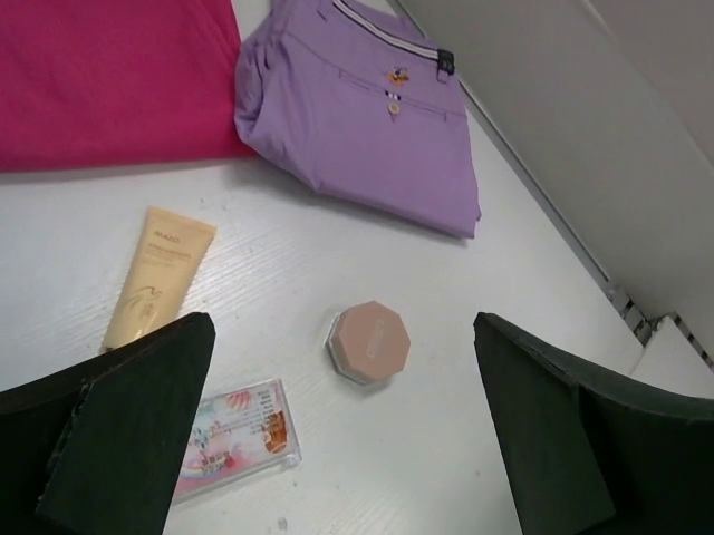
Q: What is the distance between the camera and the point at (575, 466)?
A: about 8.2 cm
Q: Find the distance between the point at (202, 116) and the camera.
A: about 35.9 cm
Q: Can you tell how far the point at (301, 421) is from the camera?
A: about 33.5 cm
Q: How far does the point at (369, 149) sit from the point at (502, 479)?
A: about 33.6 cm
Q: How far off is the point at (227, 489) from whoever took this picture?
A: about 29.7 cm
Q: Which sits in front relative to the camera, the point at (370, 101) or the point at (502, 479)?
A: the point at (502, 479)
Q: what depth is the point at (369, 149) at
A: about 43.6 cm
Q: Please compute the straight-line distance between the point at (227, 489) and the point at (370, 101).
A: about 38.7 cm
